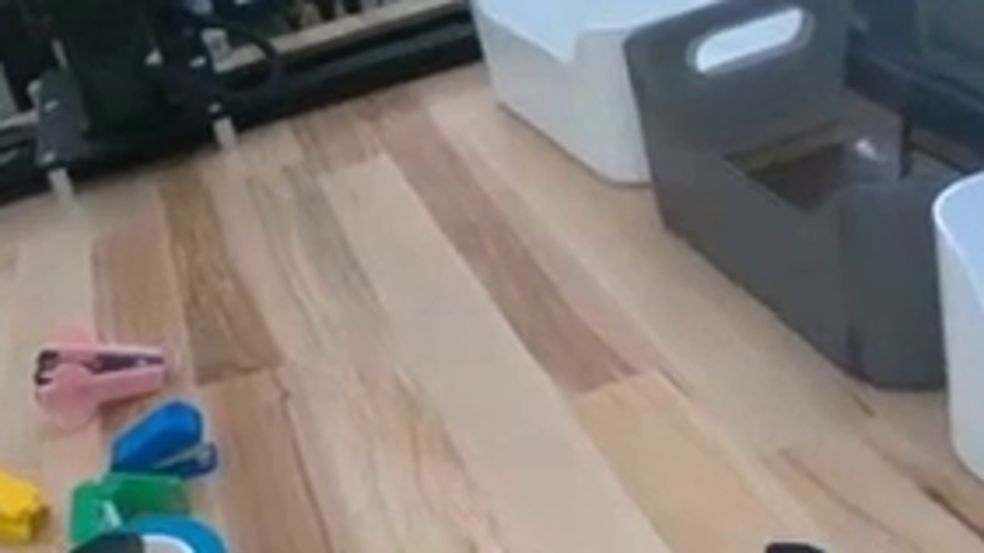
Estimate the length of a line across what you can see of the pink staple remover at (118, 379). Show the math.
Real span ~ 5.5 cm
Edge pixels: (36, 379), (166, 379)
Span in the image = 166 - 36 = 130 px
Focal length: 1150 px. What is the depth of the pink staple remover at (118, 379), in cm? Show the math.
Distance = focal length * real span / span in the image = 1150 * 5.5 / 130 = 48.7 cm
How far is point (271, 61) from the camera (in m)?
0.765
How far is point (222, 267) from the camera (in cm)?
57.9
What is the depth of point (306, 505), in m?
0.405
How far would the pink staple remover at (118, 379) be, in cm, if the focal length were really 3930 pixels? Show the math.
Distance = focal length * real span / span in the image = 3930 * 5.5 / 130 = 166.3 cm
